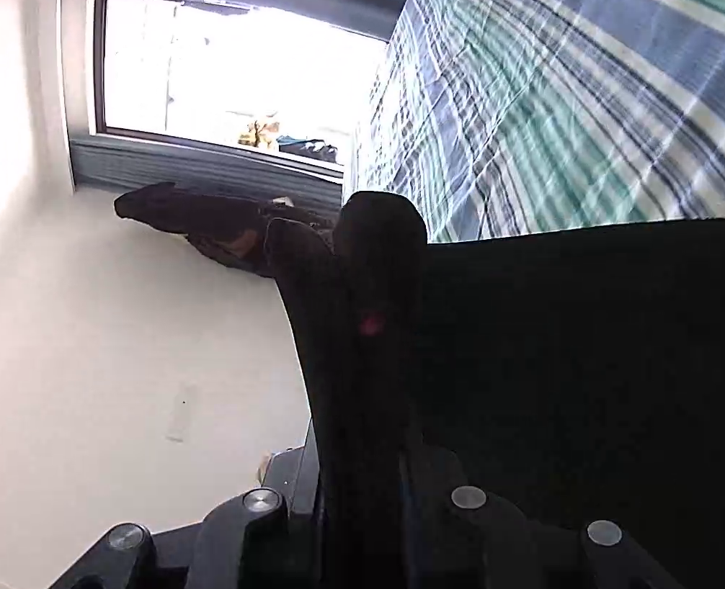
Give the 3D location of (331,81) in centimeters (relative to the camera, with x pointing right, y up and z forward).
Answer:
(-22.8, 158.4, 302.7)

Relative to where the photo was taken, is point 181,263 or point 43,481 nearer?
point 43,481

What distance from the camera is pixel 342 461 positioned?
0.270 feet

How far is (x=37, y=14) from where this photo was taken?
174.7cm

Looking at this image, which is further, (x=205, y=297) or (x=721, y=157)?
(x=205, y=297)

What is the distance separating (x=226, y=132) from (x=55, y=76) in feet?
4.652

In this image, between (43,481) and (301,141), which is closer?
(43,481)

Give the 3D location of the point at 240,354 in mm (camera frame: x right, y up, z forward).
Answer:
(-702, -345, 2470)

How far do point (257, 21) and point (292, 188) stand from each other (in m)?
1.250

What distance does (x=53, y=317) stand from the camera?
210.8 cm

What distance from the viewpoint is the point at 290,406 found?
2.378m

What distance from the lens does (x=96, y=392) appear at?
6.483 ft

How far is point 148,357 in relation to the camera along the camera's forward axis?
2223 mm

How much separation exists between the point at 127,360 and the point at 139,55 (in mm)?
2242

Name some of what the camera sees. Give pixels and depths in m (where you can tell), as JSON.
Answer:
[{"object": "striped sheet", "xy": [676, 43], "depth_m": 0.224}, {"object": "window", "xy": [237, 65]}, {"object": "black pants", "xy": [604, 394]}]

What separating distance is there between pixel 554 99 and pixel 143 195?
269.7cm

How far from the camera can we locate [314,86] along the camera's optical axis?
307.1cm

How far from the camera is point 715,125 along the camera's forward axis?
7.49 inches
